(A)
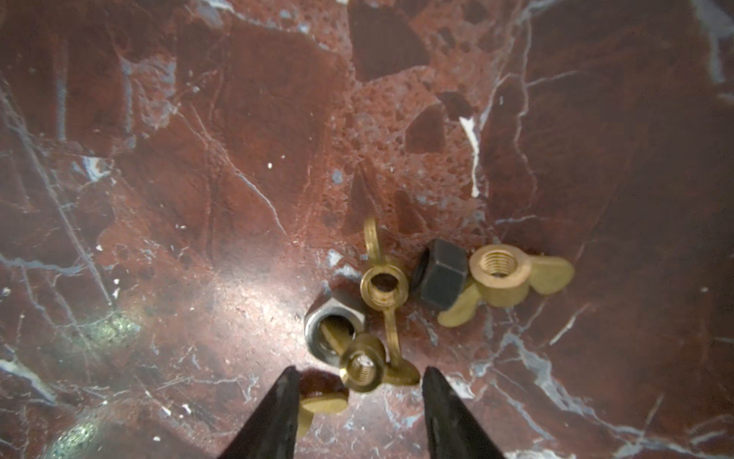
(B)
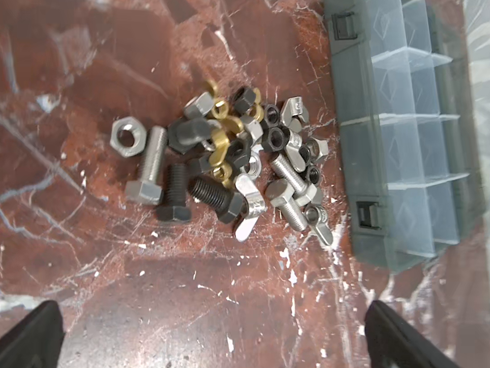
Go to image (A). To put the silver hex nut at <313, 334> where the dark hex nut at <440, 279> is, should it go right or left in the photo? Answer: right
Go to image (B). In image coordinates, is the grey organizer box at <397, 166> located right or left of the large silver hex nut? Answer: right
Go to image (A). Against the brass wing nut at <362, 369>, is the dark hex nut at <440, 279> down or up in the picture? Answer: up
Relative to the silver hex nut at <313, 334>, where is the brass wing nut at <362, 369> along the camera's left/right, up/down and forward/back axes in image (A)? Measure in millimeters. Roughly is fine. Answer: 19 to the right / 7 down / 11 back
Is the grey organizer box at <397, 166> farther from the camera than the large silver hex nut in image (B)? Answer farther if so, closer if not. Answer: farther
